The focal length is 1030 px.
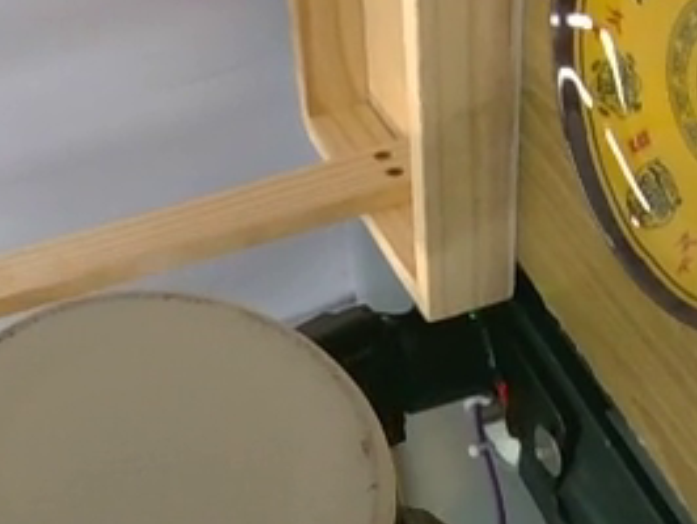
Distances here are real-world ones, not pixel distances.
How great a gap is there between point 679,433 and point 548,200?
5.25 inches

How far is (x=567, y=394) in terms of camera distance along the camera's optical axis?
0.575m

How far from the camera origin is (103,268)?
621 millimetres

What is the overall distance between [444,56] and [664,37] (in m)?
0.163

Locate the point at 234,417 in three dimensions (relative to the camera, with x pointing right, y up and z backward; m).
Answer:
(-0.015, -0.020, -0.131)

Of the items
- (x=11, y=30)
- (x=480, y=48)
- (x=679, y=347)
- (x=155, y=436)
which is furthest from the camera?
(x=11, y=30)

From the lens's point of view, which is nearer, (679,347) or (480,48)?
(679,347)

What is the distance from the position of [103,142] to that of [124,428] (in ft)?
2.320

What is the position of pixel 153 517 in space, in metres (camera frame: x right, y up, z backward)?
(-0.023, -0.030, -0.118)

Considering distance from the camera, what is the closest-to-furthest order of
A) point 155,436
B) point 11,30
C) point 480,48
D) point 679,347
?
1. point 155,436
2. point 679,347
3. point 480,48
4. point 11,30

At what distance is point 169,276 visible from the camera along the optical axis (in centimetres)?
91.9

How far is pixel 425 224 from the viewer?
56.0cm

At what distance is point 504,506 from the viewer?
2.383ft

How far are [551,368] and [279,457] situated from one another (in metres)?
0.472

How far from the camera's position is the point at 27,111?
0.764m

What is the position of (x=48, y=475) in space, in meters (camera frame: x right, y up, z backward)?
(-0.037, -0.026, -0.120)

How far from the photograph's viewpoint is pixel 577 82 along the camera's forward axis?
15.49 inches

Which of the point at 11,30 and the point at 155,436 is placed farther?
the point at 11,30

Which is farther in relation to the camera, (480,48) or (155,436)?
(480,48)

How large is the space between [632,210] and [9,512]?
1.010ft

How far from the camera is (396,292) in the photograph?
34.01 inches

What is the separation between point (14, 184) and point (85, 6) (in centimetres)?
15.7

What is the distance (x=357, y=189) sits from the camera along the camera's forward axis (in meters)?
0.659
